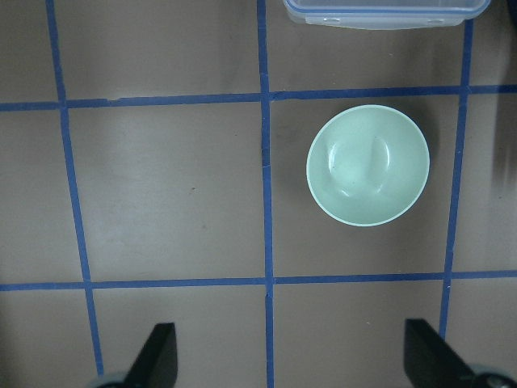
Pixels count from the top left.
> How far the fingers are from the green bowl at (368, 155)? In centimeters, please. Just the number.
33.9
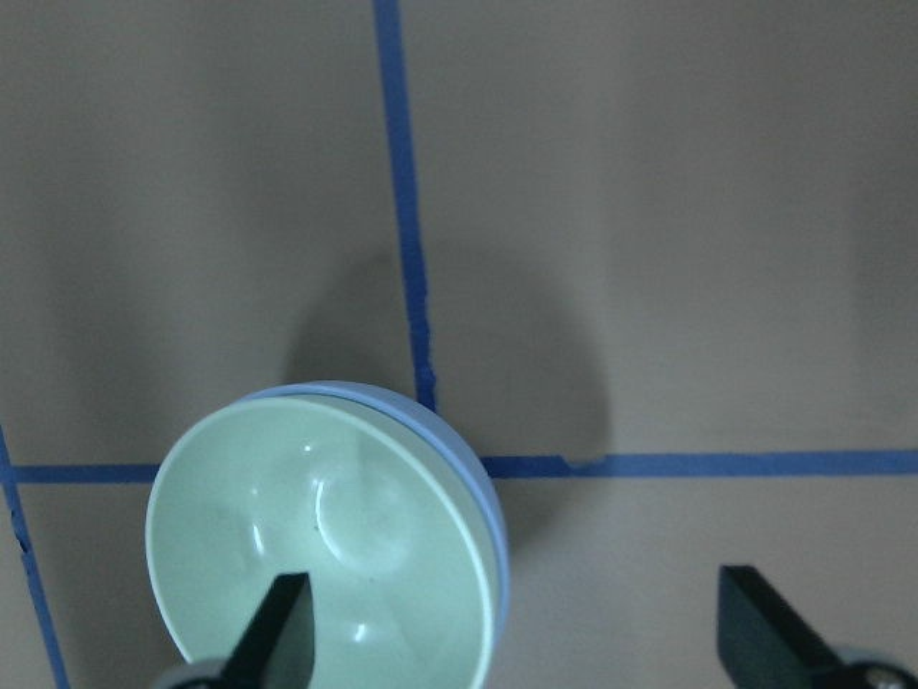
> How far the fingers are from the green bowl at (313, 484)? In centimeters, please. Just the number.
14.3
